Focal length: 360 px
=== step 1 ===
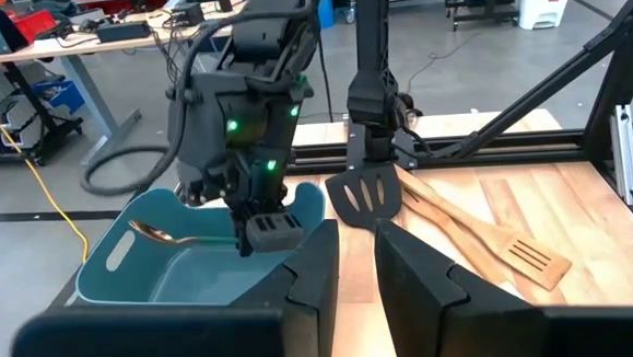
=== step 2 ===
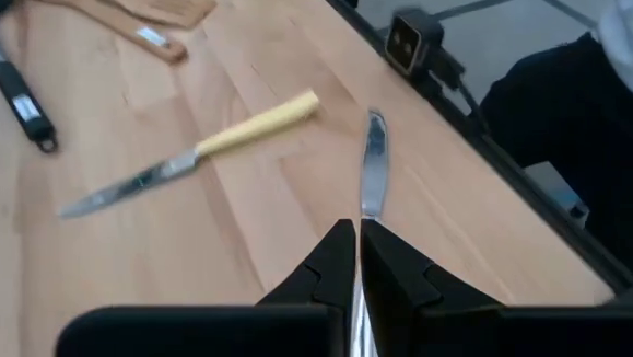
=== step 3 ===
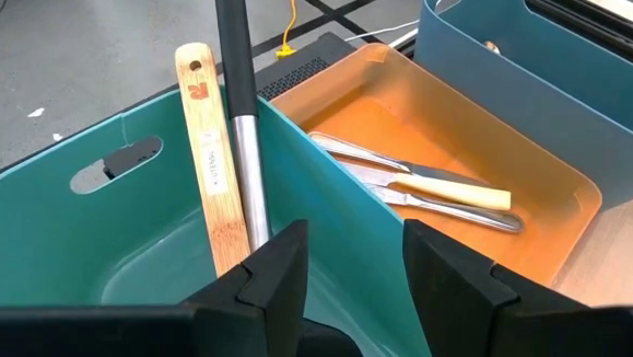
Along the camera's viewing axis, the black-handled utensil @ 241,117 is 0.22 m out.
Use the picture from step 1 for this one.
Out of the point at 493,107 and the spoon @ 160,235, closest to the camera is the spoon @ 160,235.
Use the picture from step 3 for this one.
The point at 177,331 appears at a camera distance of 0.04 m.
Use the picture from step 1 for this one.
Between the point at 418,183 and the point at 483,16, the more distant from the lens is the point at 483,16.
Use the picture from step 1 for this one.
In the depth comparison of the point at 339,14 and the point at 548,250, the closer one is the point at 548,250.
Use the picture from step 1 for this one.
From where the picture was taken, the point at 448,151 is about 0.63 m away.
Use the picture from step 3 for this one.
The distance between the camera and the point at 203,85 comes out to 0.22 m.
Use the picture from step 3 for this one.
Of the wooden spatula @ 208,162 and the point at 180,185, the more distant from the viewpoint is the point at 180,185.
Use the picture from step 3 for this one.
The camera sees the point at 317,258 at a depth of 0.29 m.
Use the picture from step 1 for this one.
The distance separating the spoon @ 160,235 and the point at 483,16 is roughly 3.96 m.
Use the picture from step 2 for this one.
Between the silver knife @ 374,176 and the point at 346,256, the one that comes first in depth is the point at 346,256.
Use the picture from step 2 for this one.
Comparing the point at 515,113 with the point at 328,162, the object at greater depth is the point at 515,113.
